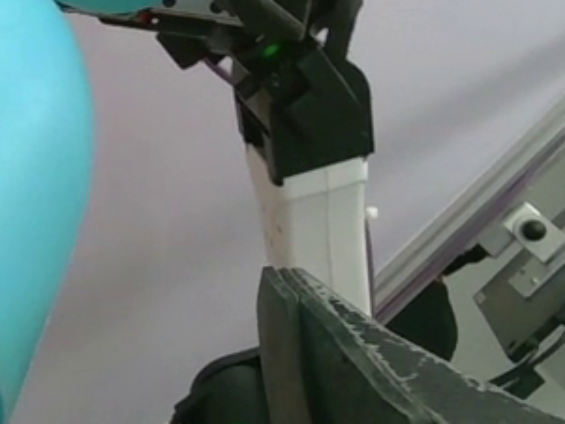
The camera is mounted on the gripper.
Which object, point (305, 361) or point (87, 340), has more distance to the camera?
Answer:
Point (87, 340) lies farther out.
Could you estimate how far point (522, 207) is from the camera? In m, please.
Answer:
Point (522, 207) sits about 0.920 m away.
please estimate depth for point (350, 124)
In m, please.
Answer:
About 0.417 m.
What's the range from the camera to point (370, 36)? In m, please.
Answer:
About 0.781 m.
Estimate depth: point (147, 316). In m, please.
Answer:
I'd estimate 0.865 m.
Depth reading at point (445, 100)? In m, please.
Answer:
Close to 0.843 m.
If you stretched a string from point (522, 207) straight to point (87, 340), how long would it be? In m, please.
Answer:
Close to 0.486 m.
